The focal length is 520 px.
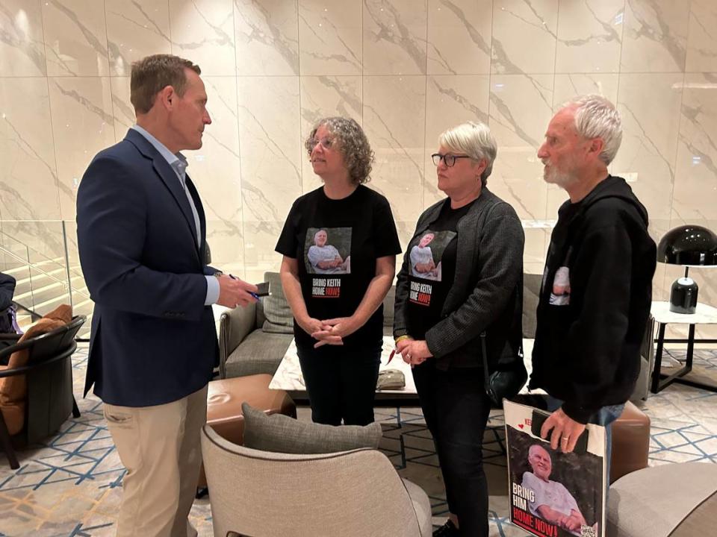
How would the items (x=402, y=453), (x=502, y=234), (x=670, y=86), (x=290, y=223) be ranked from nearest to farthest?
(x=502, y=234)
(x=290, y=223)
(x=402, y=453)
(x=670, y=86)

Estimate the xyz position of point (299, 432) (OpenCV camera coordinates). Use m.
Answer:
(-0.17, 0.47, 1.48)

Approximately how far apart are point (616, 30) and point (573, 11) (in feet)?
1.42

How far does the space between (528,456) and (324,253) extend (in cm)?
106

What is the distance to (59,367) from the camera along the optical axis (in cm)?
312

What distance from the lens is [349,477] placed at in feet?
4.34

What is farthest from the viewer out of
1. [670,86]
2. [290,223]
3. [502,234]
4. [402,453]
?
[670,86]

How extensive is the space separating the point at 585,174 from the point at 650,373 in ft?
9.98

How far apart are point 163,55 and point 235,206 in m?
3.74

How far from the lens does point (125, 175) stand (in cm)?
139

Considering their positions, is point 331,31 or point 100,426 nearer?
point 100,426

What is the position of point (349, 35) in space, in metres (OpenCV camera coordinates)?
(-0.09, -2.15, 4.83)

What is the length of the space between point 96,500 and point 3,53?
15.1 ft

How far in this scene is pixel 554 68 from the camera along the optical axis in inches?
191

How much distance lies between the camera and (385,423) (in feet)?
11.3

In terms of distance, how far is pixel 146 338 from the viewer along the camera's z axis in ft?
4.99

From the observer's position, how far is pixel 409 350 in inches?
76.0

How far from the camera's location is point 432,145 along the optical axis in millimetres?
4977

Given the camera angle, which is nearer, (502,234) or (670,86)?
(502,234)

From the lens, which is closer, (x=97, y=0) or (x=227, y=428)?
(x=227, y=428)

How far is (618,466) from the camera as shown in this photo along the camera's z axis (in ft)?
8.25

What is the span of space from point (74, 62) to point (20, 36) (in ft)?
1.88

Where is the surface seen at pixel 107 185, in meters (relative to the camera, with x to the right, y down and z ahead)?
(-0.66, -0.22, 1.38)
